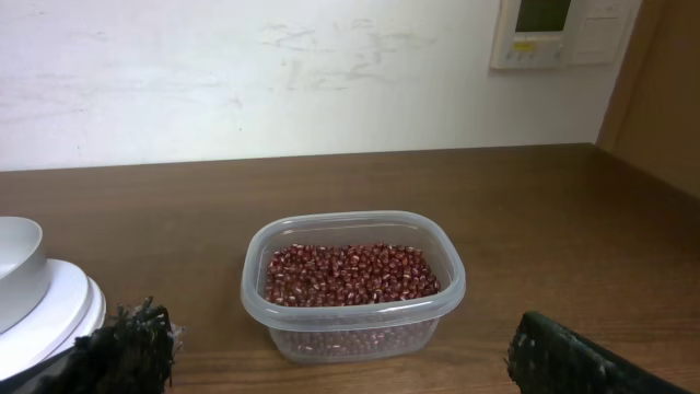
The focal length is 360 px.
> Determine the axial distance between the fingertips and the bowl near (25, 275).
It's 5.2 in.
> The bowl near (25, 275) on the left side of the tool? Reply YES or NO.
YES.
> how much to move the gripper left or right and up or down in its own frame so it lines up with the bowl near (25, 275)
It's 9.1 in left and 3.3 in down.
